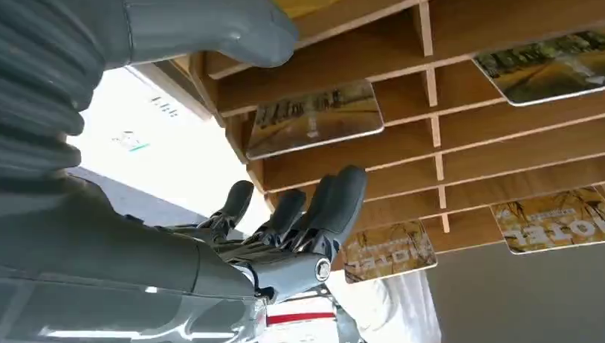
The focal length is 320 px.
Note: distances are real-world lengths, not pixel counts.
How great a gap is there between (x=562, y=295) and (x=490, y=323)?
0.069m

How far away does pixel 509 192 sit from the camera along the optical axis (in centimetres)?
18.9

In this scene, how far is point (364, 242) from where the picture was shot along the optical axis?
20.4 centimetres

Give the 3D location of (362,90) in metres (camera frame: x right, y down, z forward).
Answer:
(0.025, -0.034, 0.137)

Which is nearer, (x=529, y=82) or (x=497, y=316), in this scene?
(x=529, y=82)

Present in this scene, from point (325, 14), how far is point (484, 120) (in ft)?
0.324

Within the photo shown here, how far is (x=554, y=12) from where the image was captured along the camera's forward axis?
12.7cm

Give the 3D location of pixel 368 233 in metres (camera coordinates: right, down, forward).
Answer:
(0.042, 0.040, 0.208)

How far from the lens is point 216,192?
0.417 meters

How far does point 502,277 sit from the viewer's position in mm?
322

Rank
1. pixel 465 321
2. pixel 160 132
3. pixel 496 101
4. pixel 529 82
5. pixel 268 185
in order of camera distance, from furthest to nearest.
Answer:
pixel 465 321 > pixel 160 132 > pixel 268 185 > pixel 496 101 > pixel 529 82

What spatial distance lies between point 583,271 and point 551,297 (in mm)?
39

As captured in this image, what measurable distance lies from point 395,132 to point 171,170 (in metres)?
0.258

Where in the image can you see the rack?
(504,137)

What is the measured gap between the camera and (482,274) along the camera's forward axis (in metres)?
0.330

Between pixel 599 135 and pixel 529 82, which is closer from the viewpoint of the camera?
pixel 529 82

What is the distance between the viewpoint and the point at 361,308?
1.937 ft

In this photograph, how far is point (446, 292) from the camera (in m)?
0.333
